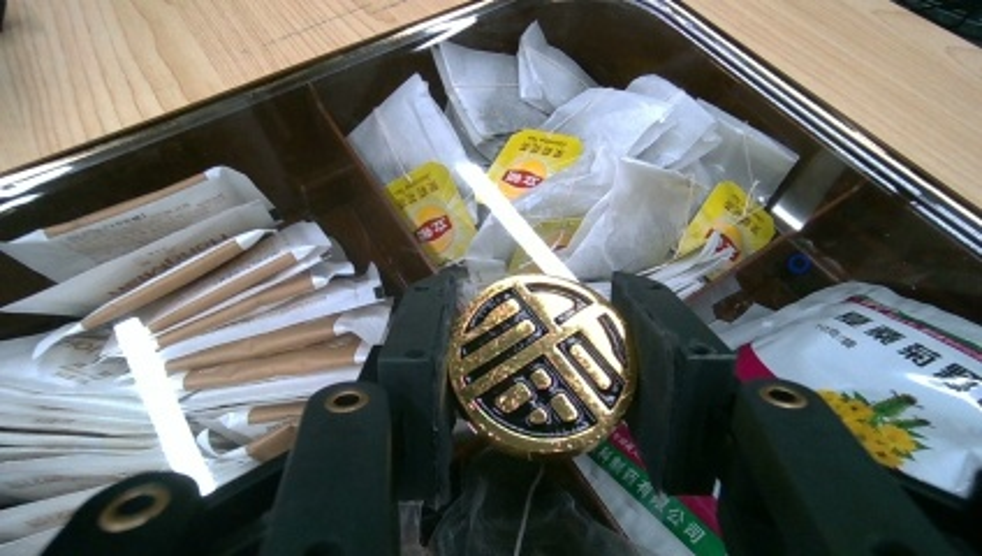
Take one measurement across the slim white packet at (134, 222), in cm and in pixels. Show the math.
Actual span: about 1.2 cm
Endpoints: (127, 202), (142, 244)
Span in pixels = sqrt((142 - 127)^2 + (244 - 202)^2) = 45 px
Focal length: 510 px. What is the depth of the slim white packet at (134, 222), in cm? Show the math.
Distance = focal length * actual span / span in pixels = 510 * 1.2 / 45 = 13.6 cm
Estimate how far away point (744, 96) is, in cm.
16.7
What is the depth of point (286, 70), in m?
0.159
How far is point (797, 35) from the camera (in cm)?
27.2
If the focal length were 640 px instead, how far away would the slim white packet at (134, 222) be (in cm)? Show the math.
Distance = focal length * actual span / span in pixels = 640 * 1.2 / 45 = 17.1 cm
